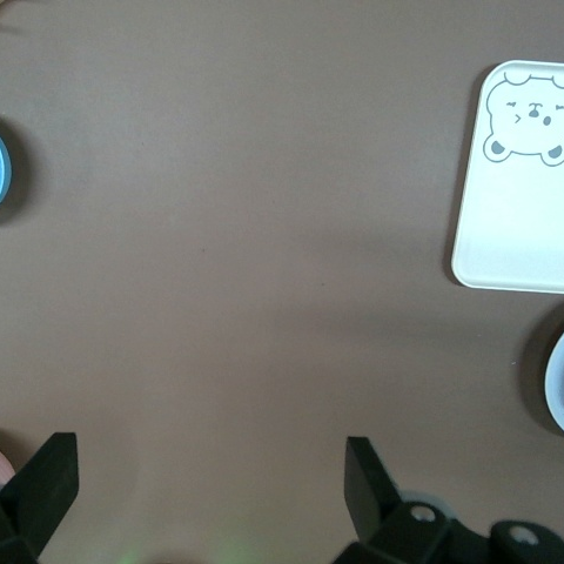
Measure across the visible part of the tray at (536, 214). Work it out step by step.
Actual size: about 26.9 cm
Opposite edges: (531, 290), (546, 64)
Size in pixels = sqrt((546 - 531)^2 + (290 - 64)^2) = 226 px
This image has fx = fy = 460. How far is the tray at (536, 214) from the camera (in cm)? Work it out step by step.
Distance from the camera = focal length * actual size / size in pixels = 460 * 26.9 / 226 = 54.8 cm
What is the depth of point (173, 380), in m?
0.613
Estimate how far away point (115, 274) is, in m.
0.582
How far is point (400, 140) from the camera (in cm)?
54.4
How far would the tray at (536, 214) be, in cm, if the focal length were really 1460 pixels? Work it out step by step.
Distance from the camera = focal length * actual size / size in pixels = 1460 * 26.9 / 226 = 173.8 cm
